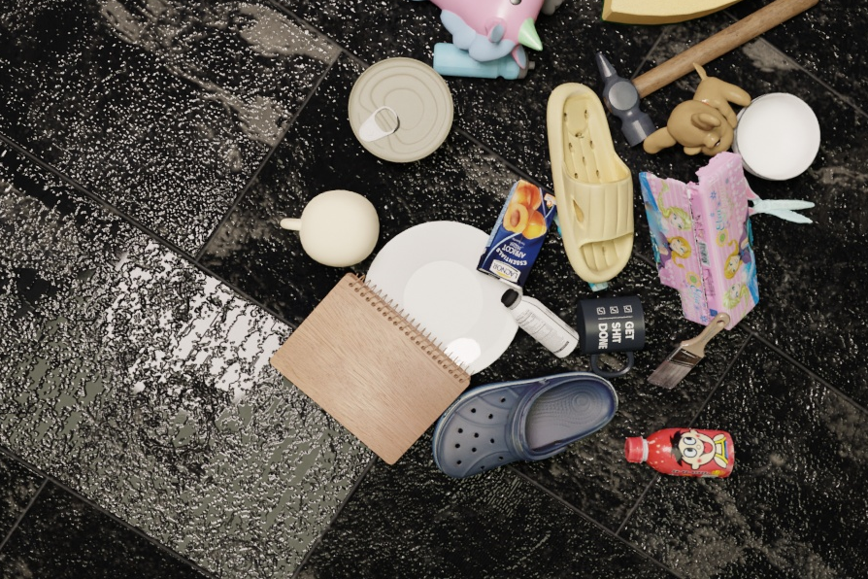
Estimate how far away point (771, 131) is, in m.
1.143
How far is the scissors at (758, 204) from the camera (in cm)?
120.3
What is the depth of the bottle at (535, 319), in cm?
115.7
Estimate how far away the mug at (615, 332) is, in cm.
116.5
